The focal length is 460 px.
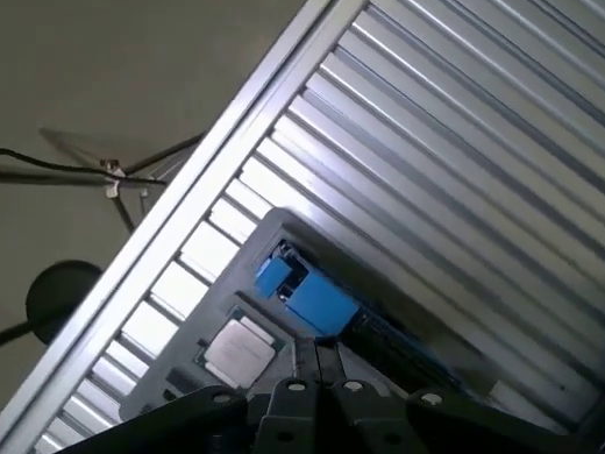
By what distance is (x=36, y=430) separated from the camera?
0.355 m

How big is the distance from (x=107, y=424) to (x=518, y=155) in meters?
0.381

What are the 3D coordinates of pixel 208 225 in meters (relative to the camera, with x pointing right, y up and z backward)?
(-0.073, 0.001, -0.350)

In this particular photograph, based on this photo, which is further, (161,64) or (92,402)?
(161,64)

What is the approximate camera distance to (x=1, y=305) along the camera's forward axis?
3.915ft

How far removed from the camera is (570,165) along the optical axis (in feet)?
1.152

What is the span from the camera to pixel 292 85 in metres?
0.345

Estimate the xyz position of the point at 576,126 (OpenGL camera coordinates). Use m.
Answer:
(0.207, 0.076, -0.350)

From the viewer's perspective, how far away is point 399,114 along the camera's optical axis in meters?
0.348

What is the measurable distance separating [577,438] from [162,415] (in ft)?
1.221

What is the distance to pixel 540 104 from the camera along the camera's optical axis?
0.349 m

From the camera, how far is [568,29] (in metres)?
0.346

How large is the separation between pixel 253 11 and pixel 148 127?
0.400 m

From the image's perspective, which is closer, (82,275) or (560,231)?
(560,231)

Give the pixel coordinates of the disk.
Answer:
(312,302)

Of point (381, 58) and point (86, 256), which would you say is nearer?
point (381, 58)

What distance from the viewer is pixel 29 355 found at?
120.3 cm

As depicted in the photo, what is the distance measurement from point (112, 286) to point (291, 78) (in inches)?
8.39
